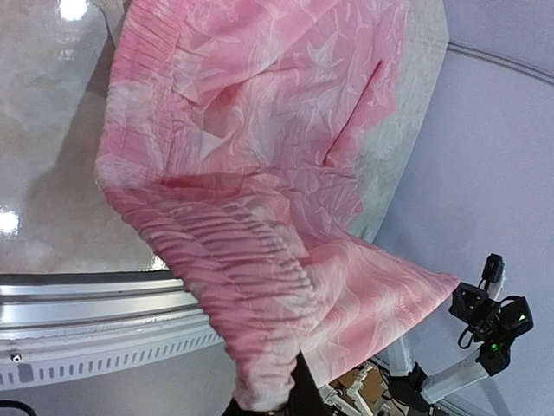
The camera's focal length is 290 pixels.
distance the spot at (223, 161) to the spot at (220, 384) (centimetres):
45
depth at the spot at (64, 195) (centimetres):
17
the spot at (137, 344) or the spot at (384, 100) farther away:
spot at (384, 100)
the spot at (350, 378) camera range (centimetres):
118
3D dist the spot at (137, 344) to the spot at (271, 124) (centimetres):
28
depth reading for the spot at (220, 384) (centimetres):
47
the spot at (223, 161) depth (from camera) (centimetres):
23
camera depth of the spot at (271, 124) (centimetres):
29
